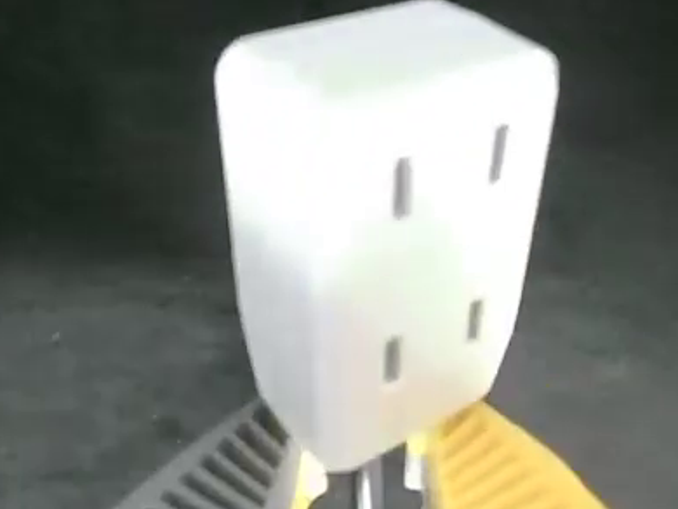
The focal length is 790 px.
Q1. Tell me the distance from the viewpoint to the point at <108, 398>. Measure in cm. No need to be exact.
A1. The point at <108, 398> sits about 14 centimetres away.

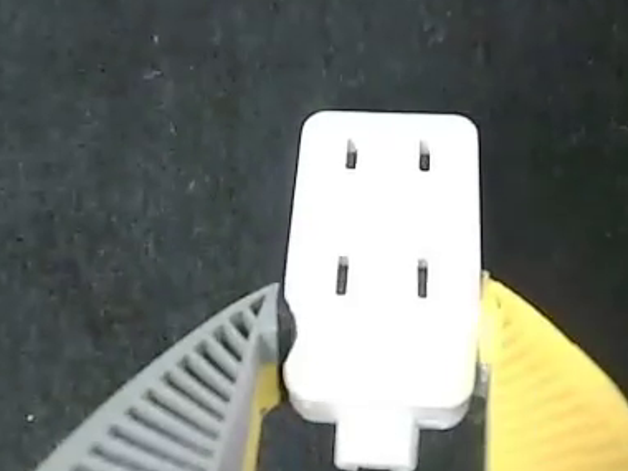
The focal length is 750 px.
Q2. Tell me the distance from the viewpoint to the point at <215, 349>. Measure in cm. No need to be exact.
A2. The point at <215, 349> sits about 11 centimetres away.

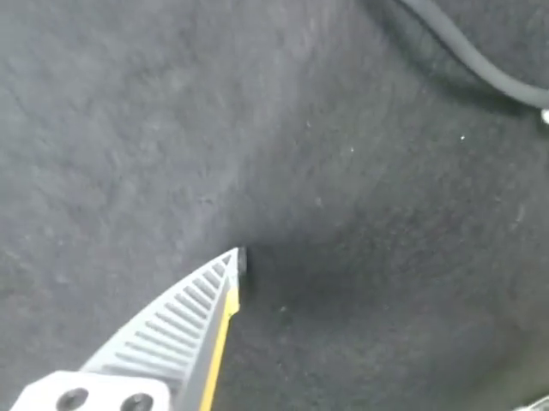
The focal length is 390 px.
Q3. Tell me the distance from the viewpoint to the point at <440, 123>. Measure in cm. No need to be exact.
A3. The point at <440, 123> sits about 12 centimetres away.

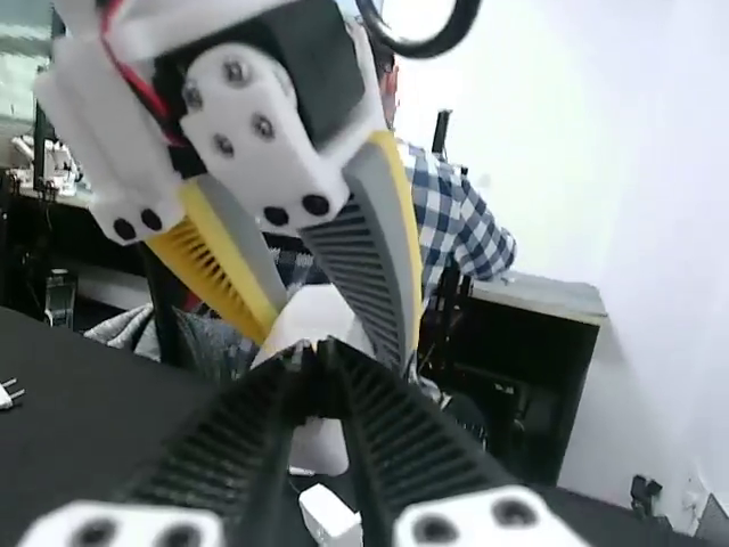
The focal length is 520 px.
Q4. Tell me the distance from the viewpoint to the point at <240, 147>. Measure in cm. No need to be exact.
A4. The point at <240, 147> sits about 9 centimetres away.

